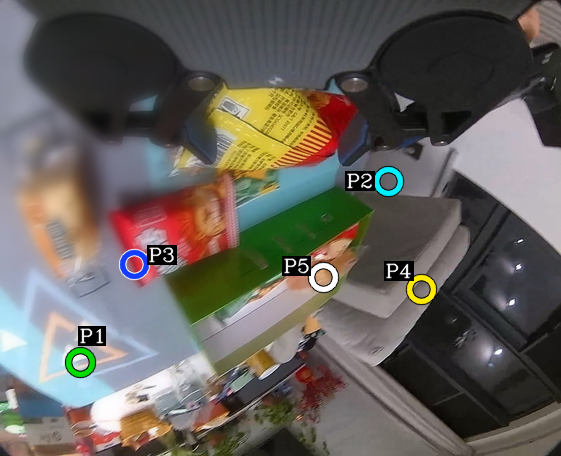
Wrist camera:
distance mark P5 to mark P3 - 26 cm
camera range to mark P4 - 59 cm
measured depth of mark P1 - 22 cm
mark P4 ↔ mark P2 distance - 83 cm
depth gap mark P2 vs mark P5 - 93 cm
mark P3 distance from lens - 19 cm
